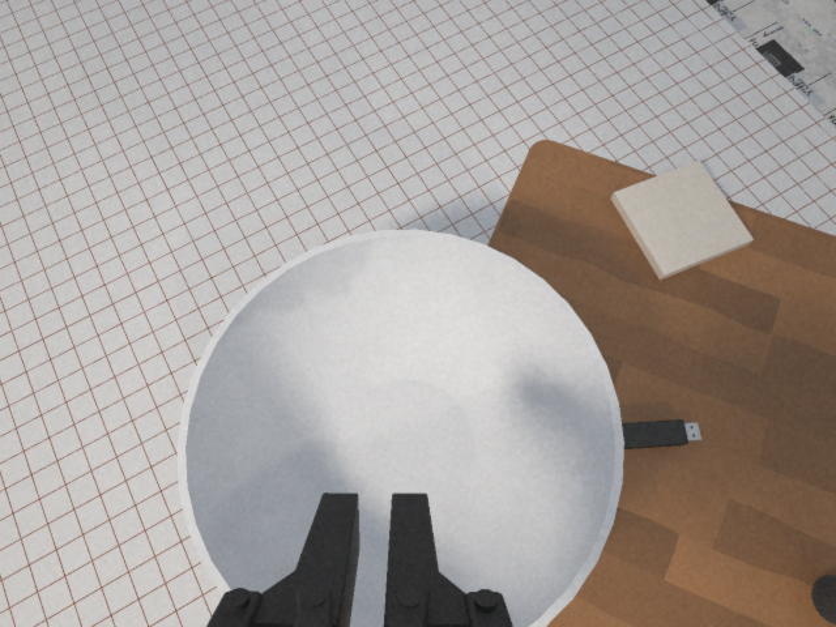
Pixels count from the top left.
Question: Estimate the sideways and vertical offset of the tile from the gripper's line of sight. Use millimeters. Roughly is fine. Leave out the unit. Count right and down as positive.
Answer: (144, -50)

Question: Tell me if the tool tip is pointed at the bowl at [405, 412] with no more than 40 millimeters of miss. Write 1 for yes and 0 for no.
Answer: 1

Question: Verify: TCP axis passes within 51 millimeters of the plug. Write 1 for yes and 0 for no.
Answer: 0

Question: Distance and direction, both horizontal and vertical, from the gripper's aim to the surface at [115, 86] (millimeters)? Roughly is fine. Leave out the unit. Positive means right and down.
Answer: (-163, -115)

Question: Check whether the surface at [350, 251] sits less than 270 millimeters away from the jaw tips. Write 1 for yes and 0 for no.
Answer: 1

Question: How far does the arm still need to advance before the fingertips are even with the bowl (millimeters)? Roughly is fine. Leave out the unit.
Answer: 107

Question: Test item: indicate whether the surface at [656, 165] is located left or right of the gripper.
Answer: right

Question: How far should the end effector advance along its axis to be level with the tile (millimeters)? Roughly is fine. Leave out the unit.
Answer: 164

